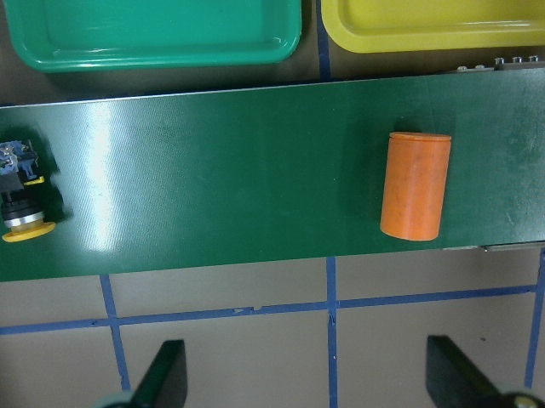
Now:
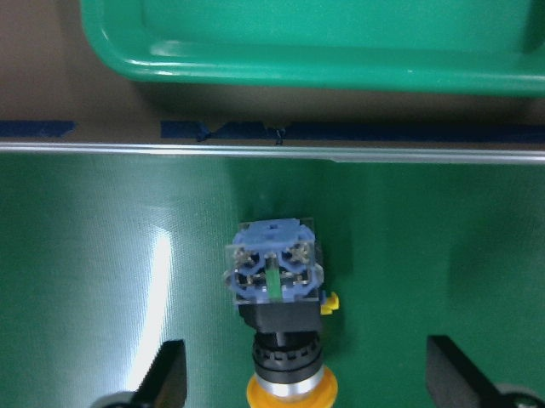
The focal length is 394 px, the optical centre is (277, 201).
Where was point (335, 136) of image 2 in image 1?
hidden
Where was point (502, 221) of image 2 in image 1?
[235, 124]
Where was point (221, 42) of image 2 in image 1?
[96, 48]
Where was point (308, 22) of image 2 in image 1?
[144, 33]
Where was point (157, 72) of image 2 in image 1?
[56, 67]
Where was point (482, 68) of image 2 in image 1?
[237, 51]
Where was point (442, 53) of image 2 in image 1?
[220, 45]
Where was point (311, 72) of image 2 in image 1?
[142, 60]
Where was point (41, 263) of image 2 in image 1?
out of view
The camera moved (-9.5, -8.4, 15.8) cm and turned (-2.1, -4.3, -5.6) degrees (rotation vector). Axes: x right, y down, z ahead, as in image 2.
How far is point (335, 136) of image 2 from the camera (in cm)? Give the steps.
Match in image 1: hidden, so can't triangulate
Depth ≈ 22.0 cm
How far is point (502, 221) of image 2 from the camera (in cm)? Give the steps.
Match in image 1: (235, 124)
Lens distortion: small
Corrected for the turn = (235, 124) rotated by (2.1, 4.3, 5.6) degrees = (273, 107)
Parallax in x = 273 - 502 = -229 px
Pixels from centre = 273 - 277 = -4 px
Depth = (focal length * move right - pixels from centre * move ahead) / parallax = (394 * (-9.5) - (-4) * 15.8) / (-229) = (-3743 - (-63.2)) / (-229) = -3679.8 / (-229) = 16.1 cm
